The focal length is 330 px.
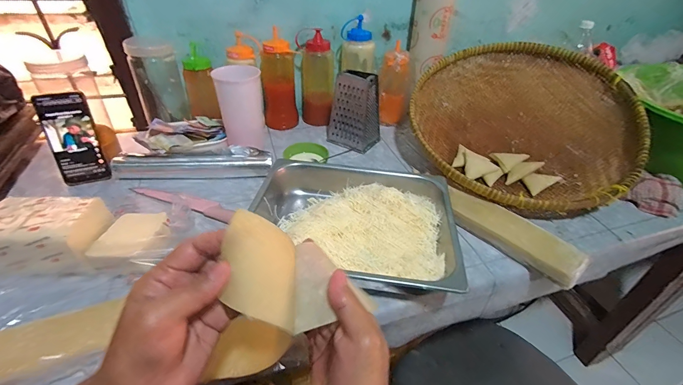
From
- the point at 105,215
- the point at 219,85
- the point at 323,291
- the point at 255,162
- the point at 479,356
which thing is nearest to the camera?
the point at 323,291

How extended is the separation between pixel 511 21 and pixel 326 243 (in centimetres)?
89.6

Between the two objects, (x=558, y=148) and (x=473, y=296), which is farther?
(x=558, y=148)

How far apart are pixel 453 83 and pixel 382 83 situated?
174mm

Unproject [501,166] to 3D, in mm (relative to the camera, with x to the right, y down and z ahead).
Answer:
(340, -54, 697)

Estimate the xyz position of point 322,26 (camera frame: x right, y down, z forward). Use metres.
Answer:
(-0.046, -0.407, 0.807)

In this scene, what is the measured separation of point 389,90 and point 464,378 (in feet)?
2.62

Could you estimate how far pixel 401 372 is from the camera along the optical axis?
99.0cm

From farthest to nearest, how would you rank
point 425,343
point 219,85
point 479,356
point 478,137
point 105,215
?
point 425,343, point 479,356, point 478,137, point 219,85, point 105,215

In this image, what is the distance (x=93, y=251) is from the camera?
0.47m

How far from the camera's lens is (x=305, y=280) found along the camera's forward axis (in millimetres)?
270

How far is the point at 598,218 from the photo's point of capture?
612mm

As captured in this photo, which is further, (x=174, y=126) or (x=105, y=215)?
(x=174, y=126)

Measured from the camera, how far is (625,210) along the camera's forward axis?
63.6cm

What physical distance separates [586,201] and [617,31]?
925mm

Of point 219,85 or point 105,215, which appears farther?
point 219,85

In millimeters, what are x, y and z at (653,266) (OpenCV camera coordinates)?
(881, 209, 925)

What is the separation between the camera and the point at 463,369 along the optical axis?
2.976 feet

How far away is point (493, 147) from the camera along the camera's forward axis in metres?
0.77

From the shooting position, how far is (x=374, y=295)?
0.45 m

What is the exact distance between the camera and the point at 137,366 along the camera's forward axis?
0.21 meters

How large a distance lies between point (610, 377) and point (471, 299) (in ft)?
3.41

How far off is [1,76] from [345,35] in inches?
28.01
